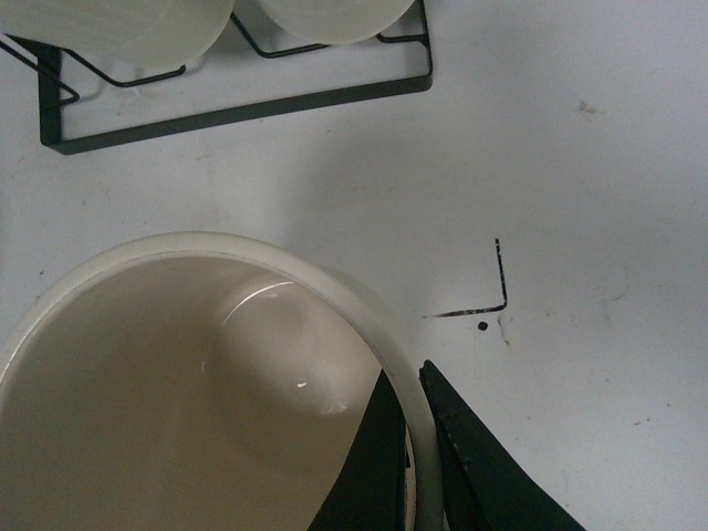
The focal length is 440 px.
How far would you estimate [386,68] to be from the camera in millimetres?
237

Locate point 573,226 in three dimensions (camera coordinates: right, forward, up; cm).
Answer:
(10.9, 21.7, 2.2)

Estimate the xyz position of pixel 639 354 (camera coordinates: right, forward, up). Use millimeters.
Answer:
(134, 206, -39)

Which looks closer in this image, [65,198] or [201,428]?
[201,428]

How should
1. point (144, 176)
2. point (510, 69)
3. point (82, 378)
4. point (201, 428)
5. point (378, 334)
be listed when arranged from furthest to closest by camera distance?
1. point (144, 176)
2. point (510, 69)
3. point (201, 428)
4. point (82, 378)
5. point (378, 334)

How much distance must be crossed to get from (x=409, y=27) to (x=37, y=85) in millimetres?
232

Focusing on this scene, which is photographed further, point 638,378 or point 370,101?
point 370,101

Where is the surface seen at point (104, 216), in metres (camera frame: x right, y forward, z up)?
(-0.145, 0.255, 0.032)

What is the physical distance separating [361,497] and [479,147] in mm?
203

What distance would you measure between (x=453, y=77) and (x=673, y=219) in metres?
0.13

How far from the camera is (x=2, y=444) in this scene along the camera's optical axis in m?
0.09

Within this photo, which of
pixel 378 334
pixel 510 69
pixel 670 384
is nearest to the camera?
pixel 378 334

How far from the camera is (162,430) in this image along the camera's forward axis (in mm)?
139

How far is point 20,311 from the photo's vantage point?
10.05 inches

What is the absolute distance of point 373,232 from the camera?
9.08 inches

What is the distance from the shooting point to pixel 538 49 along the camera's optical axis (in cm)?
23.2

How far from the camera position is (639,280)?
0.689 feet

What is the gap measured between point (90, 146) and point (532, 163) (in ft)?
0.82

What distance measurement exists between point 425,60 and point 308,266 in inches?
7.80

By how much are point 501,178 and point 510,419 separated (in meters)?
0.12

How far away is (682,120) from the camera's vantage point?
0.713ft

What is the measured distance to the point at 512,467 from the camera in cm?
6.8

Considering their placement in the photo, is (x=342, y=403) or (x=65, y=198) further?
(x=65, y=198)
